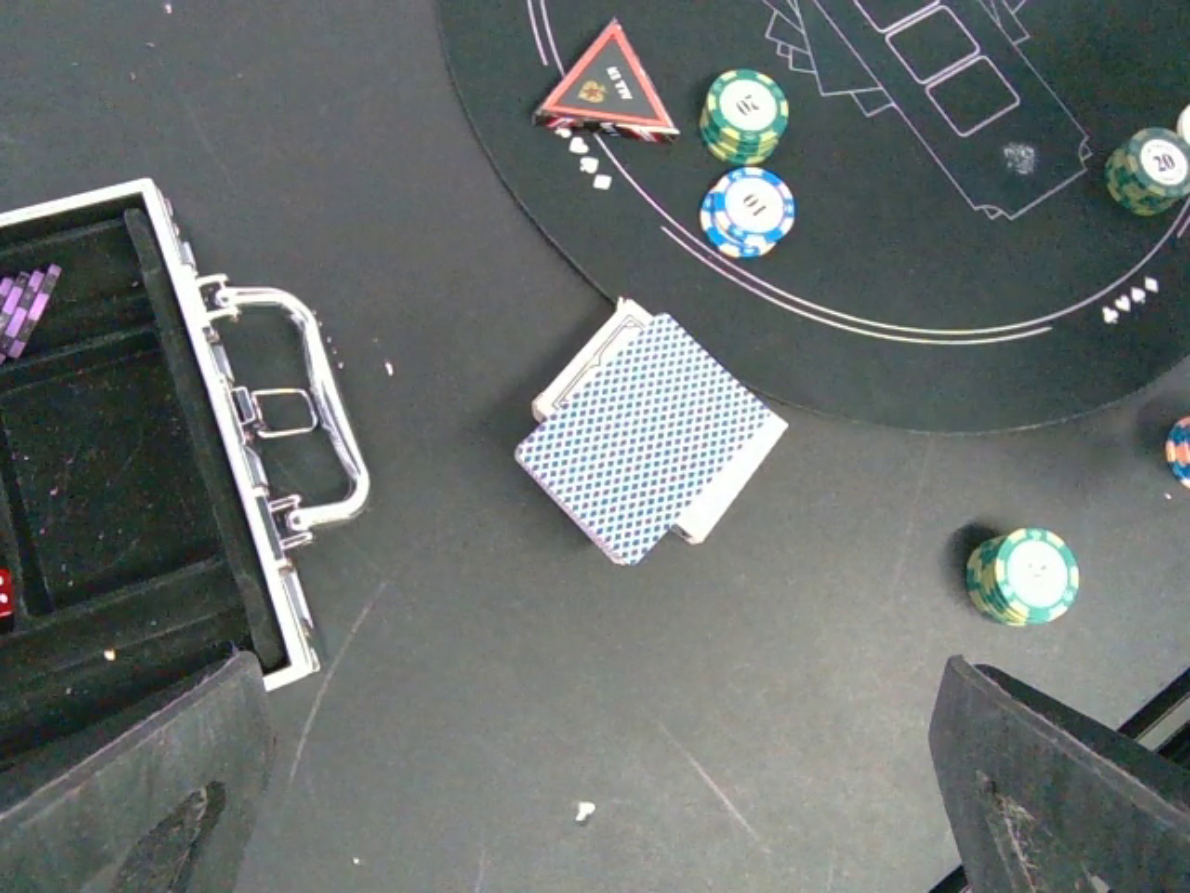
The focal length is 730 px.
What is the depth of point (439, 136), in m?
0.34
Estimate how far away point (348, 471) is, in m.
0.30
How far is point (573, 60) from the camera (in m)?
0.36
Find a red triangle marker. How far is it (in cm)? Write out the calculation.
Location: (605, 93)
Edge pixels: (571, 68), (656, 140)
Apparent size = √((656 - 571)² + (140 - 68)²) = 111 px
Actual size ≈ 5.3 cm
Depth = focal length · actual size / apparent size = 730 · 5.3 / 111 = 34.9 cm
